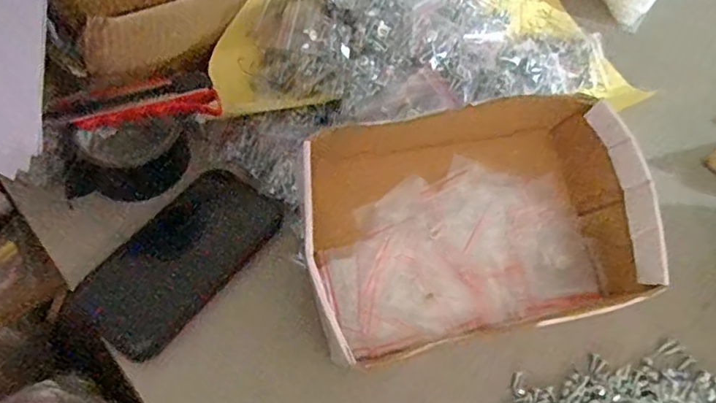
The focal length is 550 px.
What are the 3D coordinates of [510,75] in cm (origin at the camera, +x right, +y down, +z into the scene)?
(14.0, -11.6, 51.6)

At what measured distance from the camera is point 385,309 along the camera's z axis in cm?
40.6

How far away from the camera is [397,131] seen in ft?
1.51

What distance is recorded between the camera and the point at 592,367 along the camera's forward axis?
16.45 inches

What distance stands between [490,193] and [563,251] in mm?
73

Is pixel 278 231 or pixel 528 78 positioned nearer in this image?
pixel 278 231

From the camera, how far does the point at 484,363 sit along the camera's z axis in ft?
1.34

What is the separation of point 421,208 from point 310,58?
0.538 feet

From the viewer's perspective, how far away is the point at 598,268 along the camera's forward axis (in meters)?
0.45

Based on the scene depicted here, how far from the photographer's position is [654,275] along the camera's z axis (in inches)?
15.75

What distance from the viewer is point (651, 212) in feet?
1.35

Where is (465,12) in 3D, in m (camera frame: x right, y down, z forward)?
(0.097, -0.172, 0.508)

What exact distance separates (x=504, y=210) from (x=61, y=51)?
37.3 cm

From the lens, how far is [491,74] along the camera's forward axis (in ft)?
1.67

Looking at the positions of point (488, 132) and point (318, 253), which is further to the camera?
point (488, 132)

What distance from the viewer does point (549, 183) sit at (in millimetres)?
473

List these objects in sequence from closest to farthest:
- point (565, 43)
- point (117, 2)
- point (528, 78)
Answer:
1. point (117, 2)
2. point (528, 78)
3. point (565, 43)

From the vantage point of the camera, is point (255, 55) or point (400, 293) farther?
point (255, 55)

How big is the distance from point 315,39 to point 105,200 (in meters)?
0.23

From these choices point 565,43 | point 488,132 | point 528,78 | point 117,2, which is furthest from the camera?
point 565,43

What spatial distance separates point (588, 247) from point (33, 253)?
488mm

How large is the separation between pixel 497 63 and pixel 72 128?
1.237ft

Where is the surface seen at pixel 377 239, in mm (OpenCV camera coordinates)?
(15, 29, 424)
